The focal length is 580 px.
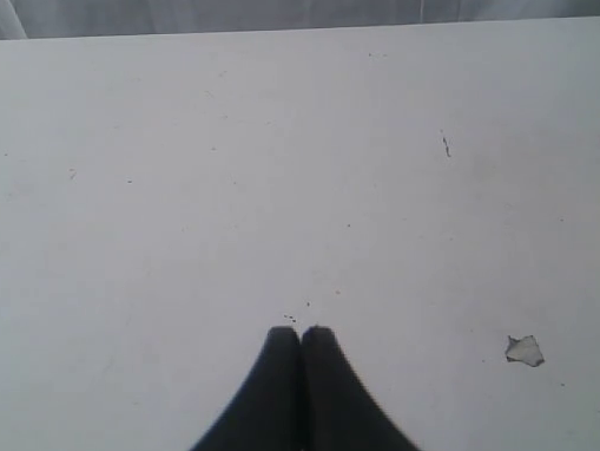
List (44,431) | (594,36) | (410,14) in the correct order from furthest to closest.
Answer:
(410,14), (594,36), (44,431)

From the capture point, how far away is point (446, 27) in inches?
26.79

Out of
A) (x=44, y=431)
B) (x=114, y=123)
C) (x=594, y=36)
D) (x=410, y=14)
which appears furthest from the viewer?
(x=410, y=14)

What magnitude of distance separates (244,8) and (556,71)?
381 mm

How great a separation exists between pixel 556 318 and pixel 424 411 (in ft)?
0.356

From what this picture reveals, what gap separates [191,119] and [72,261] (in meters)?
0.195

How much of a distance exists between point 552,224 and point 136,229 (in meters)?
0.306

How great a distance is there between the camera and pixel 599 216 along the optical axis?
427 millimetres

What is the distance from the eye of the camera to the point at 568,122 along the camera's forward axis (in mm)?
523

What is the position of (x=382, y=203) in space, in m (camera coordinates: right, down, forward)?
(0.064, -0.017, 0.448)

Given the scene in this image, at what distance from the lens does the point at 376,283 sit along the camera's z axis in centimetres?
38.7

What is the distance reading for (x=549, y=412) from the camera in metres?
0.314

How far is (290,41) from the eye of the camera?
2.197 ft

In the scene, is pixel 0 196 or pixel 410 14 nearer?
pixel 0 196

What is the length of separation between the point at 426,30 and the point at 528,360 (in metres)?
0.455

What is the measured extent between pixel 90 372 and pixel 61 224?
0.483 ft

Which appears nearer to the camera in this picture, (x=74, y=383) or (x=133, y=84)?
(x=74, y=383)

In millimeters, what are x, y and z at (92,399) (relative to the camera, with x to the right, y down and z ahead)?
(-117, 98, 331)

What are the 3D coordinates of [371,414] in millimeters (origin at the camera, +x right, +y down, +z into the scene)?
(10, 27, 85)

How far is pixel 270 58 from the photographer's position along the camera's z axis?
0.641 meters

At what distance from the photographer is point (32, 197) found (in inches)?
18.67

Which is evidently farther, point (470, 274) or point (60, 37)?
point (60, 37)

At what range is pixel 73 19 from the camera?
743 millimetres
